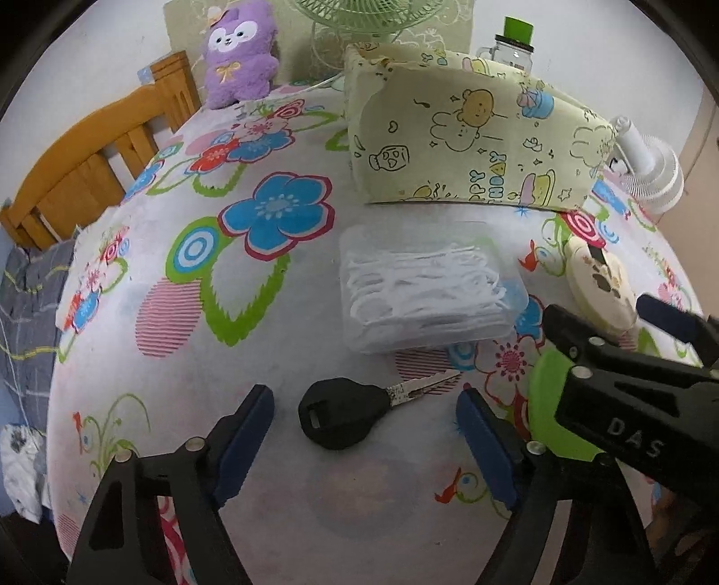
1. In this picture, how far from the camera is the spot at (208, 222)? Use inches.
6.9 in
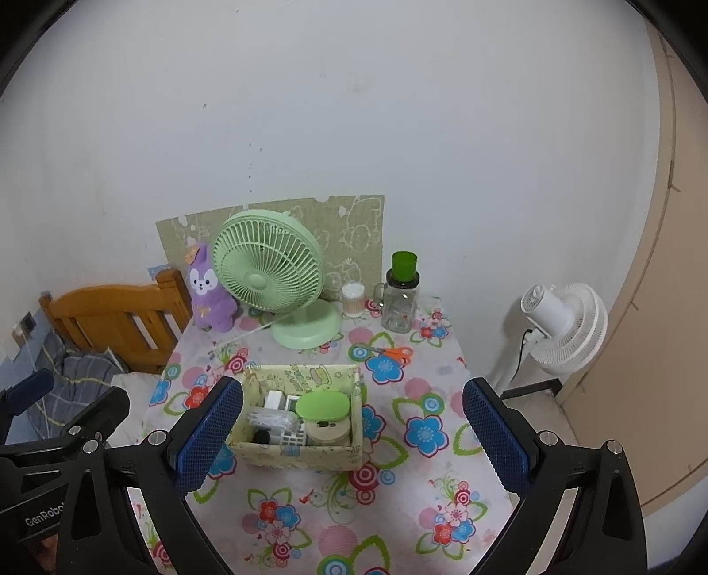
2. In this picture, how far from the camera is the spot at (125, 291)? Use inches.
25.0 in
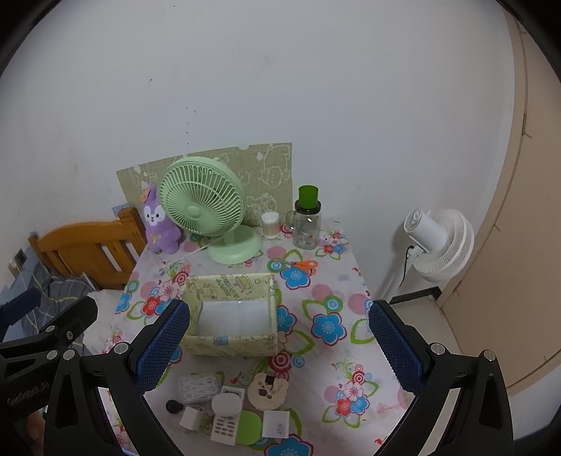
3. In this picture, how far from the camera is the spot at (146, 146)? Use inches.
20.8 in
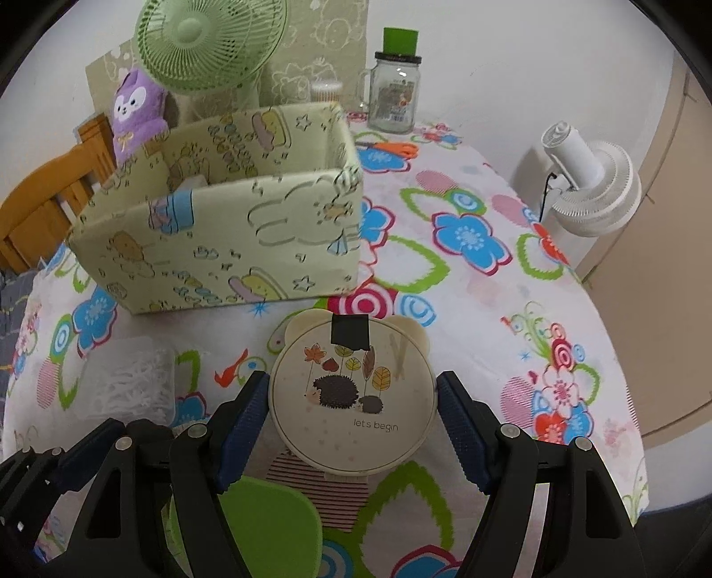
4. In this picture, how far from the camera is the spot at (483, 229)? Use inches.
9.7 in
